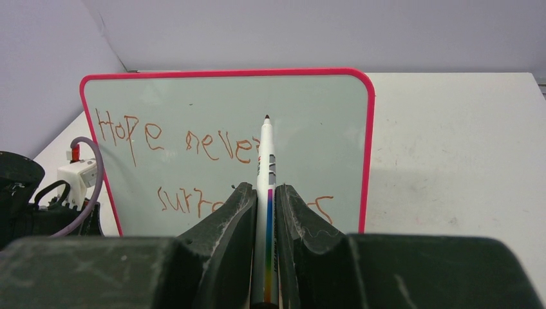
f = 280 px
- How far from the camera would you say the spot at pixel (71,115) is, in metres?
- about 0.802 m
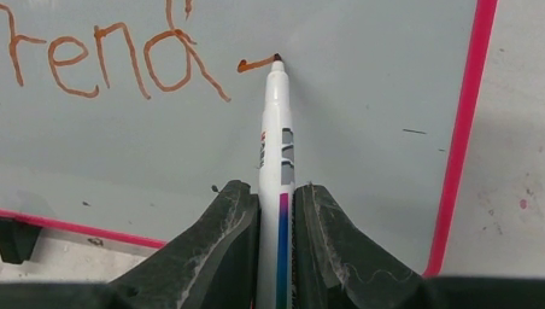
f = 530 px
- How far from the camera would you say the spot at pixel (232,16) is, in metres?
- about 0.195 m
